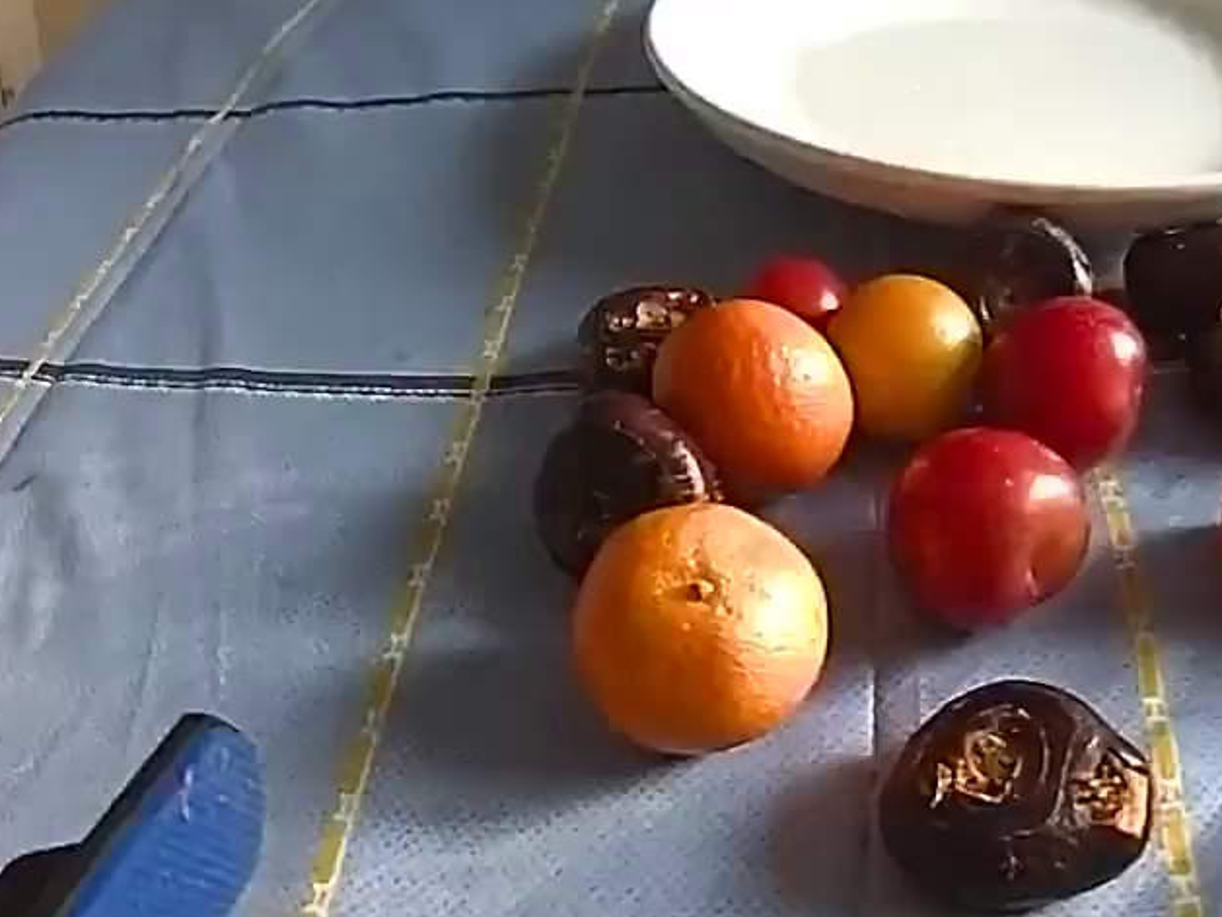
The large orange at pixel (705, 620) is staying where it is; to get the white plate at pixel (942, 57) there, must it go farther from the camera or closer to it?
Closer.

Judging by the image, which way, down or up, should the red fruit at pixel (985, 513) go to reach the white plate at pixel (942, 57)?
Up.

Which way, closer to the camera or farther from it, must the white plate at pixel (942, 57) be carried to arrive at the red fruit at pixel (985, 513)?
Closer.

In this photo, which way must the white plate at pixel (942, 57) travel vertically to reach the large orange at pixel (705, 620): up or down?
Down.

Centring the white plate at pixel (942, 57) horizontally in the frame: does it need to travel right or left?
Left.

